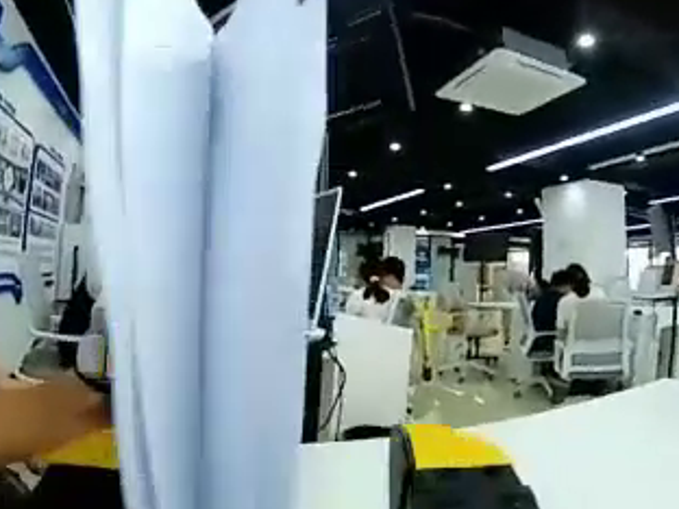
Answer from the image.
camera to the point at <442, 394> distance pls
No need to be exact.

around 386 centimeters

